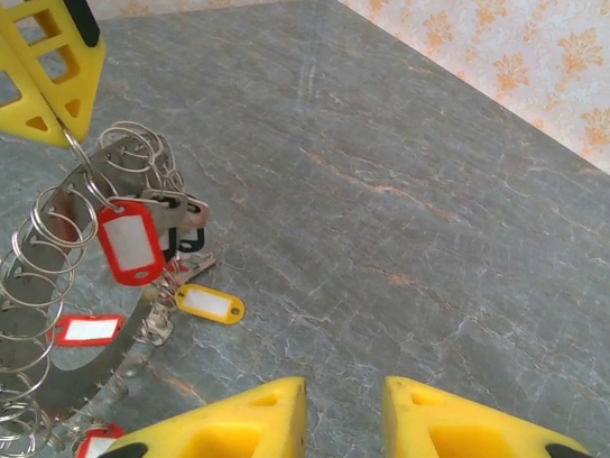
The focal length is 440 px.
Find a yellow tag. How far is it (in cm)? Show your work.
Position in the image: (197, 300)
Edges: (176, 293), (242, 314)
Size in pixels = sqrt((242 - 176)**2 + (314 - 293)**2) = 69 px
Real size ~ 4.9 cm
Distance = focal length * real size / size in pixels = 440 * 4.9 / 69 = 31.2 cm
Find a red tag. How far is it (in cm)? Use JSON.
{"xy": [128, 232], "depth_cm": 18.0}
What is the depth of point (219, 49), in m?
0.585
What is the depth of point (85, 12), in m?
0.135
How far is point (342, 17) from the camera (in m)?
0.739
